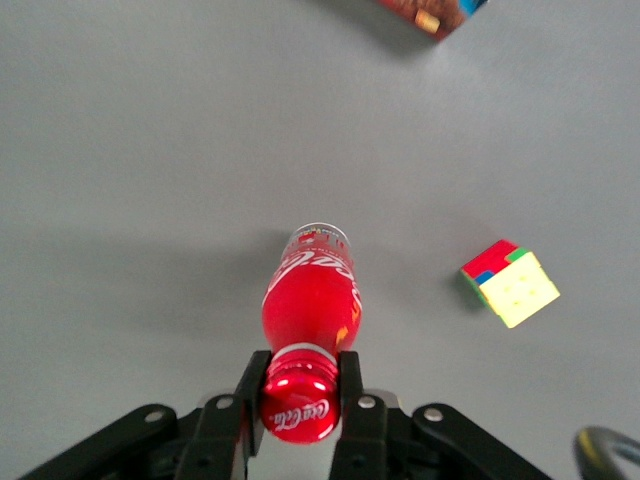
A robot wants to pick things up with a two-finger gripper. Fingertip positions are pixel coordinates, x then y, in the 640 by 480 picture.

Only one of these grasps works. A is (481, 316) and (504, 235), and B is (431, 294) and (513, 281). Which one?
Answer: A

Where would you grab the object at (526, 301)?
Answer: [[472, 304], [537, 258]]

